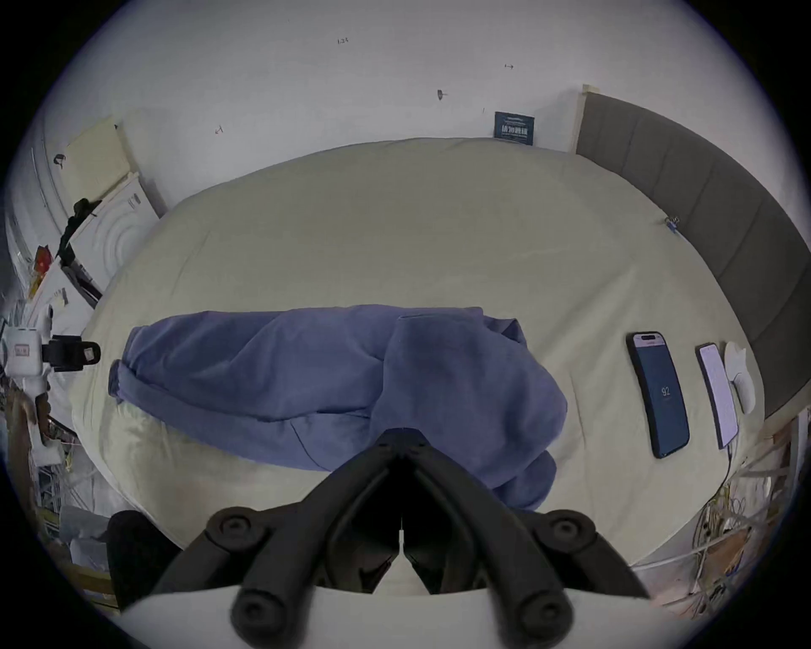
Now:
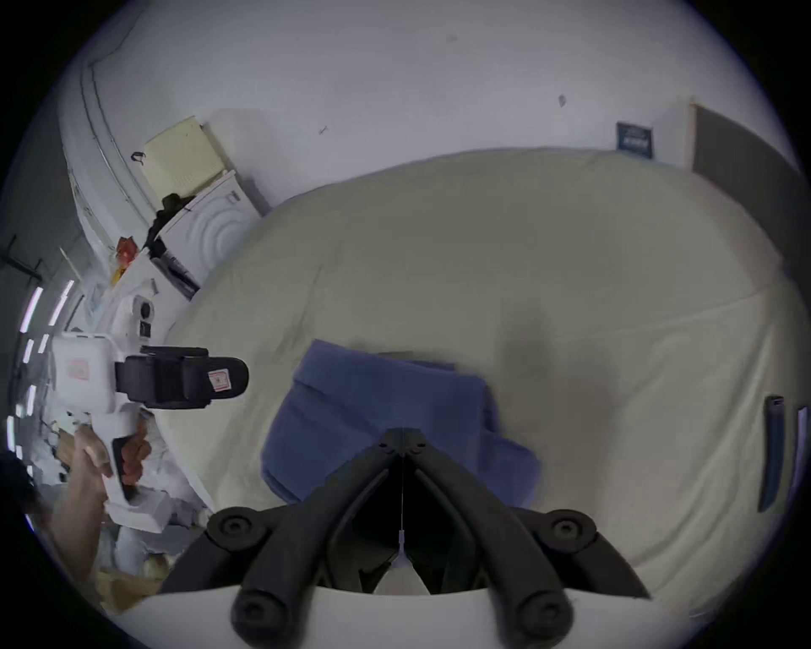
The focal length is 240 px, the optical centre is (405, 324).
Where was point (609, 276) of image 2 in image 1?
[399, 234]
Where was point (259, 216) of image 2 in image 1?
[156, 218]
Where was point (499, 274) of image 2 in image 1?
[302, 245]
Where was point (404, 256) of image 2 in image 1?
[243, 242]
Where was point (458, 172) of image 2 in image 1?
[319, 167]
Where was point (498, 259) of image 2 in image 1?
[306, 234]
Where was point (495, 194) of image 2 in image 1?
[335, 182]
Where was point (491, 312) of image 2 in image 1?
[284, 275]
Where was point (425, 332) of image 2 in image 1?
[237, 296]
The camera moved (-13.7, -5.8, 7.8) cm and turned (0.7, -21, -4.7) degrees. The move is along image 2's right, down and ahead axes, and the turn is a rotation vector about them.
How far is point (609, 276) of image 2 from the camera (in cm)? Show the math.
Same point in image 1: (399, 234)
Lens distortion: too large to triangulate
Depth by eye ≈ 22.3 cm
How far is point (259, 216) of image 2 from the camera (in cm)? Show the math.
Same point in image 1: (156, 218)
Lens distortion: too large to triangulate
Depth by eye ≈ 115.4 cm
